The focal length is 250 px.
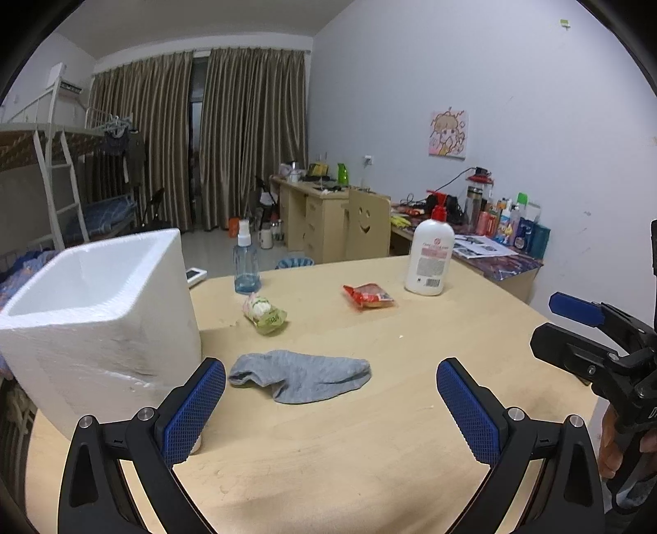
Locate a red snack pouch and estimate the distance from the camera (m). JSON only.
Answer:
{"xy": [368, 296], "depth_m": 0.410}

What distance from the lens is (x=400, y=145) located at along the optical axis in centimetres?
159.1

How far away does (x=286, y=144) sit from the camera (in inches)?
124.71

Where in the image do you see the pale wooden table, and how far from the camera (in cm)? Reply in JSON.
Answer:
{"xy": [370, 452], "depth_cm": 19.7}

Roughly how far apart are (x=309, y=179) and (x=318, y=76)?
5.500 ft

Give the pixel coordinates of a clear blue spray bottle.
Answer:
(246, 261)

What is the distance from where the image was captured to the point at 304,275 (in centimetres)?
52.0

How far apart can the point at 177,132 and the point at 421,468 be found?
3.824 metres

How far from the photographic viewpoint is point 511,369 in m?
0.290

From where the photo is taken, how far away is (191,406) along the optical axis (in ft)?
0.237

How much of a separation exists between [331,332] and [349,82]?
2705mm

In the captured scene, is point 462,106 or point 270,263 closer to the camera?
point 462,106

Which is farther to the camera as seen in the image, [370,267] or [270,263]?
[270,263]

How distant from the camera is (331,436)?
213mm

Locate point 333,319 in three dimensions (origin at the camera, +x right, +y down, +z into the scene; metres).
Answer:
(0.005, 0.052, 0.388)

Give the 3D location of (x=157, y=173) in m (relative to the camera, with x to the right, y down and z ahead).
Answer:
(-2.345, -1.517, 2.583)

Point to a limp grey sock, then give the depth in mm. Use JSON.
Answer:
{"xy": [302, 374], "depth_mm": 276}

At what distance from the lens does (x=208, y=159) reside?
281.2 centimetres

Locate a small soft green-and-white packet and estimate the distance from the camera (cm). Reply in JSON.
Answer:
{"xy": [265, 312], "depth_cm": 32.2}

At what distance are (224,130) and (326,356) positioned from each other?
3.475m

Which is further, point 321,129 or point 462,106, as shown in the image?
point 321,129

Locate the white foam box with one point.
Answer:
(99, 325)

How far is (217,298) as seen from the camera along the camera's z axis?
0.415 meters
